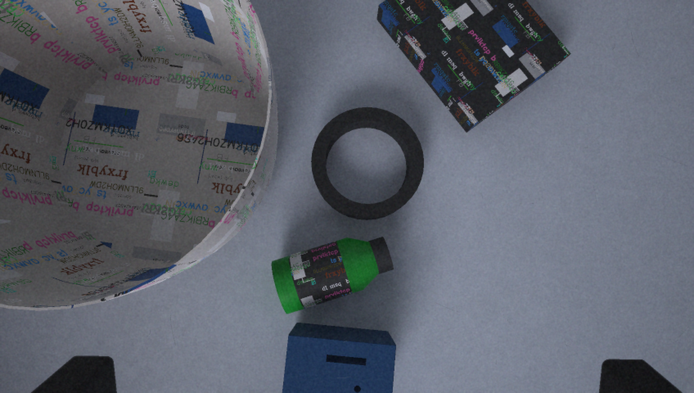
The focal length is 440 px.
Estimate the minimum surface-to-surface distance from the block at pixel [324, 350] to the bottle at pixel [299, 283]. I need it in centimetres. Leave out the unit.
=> 1.2
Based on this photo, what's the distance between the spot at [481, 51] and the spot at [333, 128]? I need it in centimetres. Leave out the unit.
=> 15.4
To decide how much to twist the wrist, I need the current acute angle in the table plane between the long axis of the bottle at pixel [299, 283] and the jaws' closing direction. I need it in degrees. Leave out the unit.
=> 18
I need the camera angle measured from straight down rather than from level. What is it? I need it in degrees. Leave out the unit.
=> 7
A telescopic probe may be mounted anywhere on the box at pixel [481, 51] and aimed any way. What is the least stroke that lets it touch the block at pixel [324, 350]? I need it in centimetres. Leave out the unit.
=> 20.0
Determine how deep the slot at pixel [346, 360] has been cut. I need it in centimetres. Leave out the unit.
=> 0.9
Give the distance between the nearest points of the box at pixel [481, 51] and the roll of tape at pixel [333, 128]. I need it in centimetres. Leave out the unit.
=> 4.7
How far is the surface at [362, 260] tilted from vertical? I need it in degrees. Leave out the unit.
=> 61
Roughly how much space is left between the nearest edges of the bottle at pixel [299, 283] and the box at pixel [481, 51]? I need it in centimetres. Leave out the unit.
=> 13.0
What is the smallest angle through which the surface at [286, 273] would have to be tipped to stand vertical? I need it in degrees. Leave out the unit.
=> 66
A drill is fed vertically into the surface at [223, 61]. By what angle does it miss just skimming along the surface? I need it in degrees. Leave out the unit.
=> 14
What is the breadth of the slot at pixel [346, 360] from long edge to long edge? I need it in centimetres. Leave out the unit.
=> 0.5
